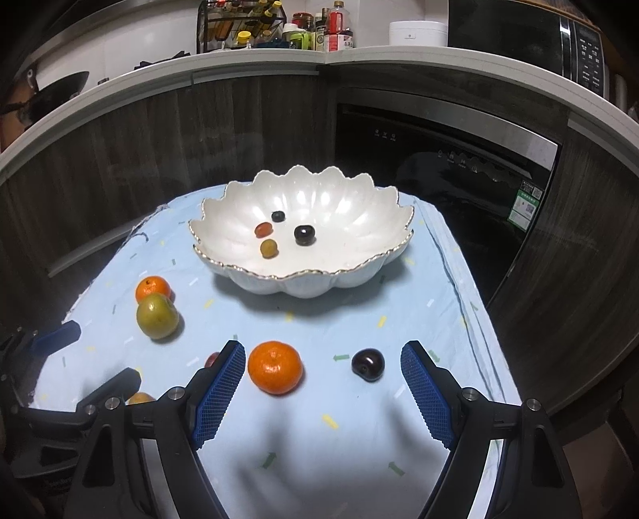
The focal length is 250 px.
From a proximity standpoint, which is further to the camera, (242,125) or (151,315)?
(242,125)

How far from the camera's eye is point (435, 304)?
10.17 inches

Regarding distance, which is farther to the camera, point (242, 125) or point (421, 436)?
point (242, 125)

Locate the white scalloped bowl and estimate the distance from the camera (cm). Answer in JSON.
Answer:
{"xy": [304, 256], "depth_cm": 31.8}

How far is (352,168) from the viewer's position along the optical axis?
0.673m

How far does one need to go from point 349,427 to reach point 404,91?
23.50 inches

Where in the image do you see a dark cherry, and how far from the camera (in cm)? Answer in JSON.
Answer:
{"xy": [368, 364], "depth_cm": 19.1}

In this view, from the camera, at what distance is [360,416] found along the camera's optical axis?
173 millimetres

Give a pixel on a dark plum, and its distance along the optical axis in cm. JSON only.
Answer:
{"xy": [304, 234], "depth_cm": 32.4}

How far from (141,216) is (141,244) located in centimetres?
26.7

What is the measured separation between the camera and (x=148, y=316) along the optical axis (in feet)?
0.647

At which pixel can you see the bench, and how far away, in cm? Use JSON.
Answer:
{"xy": [360, 431], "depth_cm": 16.3}

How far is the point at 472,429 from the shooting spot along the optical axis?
2.09 inches

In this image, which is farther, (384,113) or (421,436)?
(384,113)

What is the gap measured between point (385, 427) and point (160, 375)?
211mm

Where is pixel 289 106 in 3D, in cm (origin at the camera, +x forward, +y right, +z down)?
(56.8, -8.7, -47.8)

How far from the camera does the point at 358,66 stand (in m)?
0.459

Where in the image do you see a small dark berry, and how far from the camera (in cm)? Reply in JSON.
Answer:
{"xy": [278, 216], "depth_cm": 37.6}

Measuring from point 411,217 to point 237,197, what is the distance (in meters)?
0.264

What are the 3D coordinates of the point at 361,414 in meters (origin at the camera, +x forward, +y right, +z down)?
(0.175, 0.033, 0.111)

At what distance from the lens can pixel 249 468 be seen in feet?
0.451

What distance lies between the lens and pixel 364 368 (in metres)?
0.193
